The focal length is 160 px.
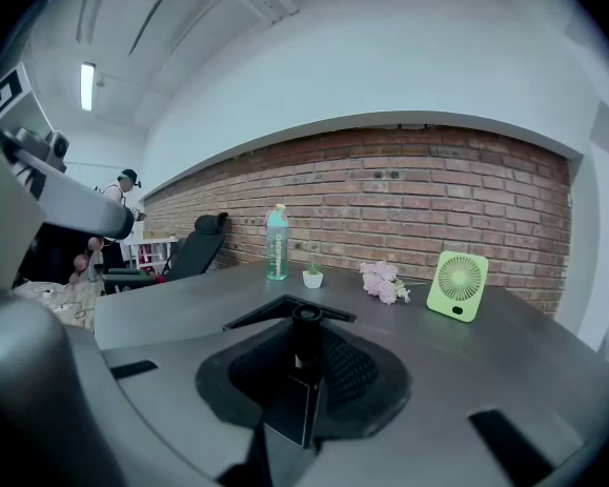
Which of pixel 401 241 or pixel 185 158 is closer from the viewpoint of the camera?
pixel 401 241

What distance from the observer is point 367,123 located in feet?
1.888

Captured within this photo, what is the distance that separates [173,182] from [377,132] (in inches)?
86.13

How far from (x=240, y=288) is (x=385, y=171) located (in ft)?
2.430

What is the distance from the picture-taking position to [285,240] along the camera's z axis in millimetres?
565

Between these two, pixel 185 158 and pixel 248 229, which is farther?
pixel 185 158

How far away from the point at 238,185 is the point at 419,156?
3.581 feet

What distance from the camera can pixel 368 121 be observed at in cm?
55.8

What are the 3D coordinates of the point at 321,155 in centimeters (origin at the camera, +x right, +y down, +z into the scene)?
(8.4, -45.5, 75.3)

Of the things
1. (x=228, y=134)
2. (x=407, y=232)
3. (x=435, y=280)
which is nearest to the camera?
(x=435, y=280)

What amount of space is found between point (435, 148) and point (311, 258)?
78.5 cm

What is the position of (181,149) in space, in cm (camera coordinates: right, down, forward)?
(-128.2, -96.6, 127.9)

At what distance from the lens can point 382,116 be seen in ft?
1.656

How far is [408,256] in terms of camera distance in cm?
60.3

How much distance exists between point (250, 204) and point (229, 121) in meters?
0.622

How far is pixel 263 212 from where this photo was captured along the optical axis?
3.132ft

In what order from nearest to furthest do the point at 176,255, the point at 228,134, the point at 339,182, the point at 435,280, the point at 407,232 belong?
the point at 435,280 → the point at 407,232 → the point at 339,182 → the point at 228,134 → the point at 176,255

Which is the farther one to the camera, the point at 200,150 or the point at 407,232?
the point at 200,150

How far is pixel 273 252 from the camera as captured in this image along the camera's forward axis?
56.1 centimetres

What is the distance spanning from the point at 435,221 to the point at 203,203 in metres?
1.663

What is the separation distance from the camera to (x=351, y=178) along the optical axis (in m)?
0.693

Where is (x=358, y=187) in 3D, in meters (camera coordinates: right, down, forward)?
(0.245, -0.257, 0.684)

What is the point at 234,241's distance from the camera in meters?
1.102
